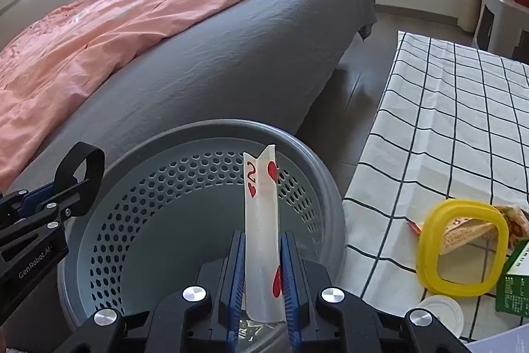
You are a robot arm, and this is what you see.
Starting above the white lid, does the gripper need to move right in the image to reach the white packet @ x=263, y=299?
No
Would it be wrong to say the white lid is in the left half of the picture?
Yes
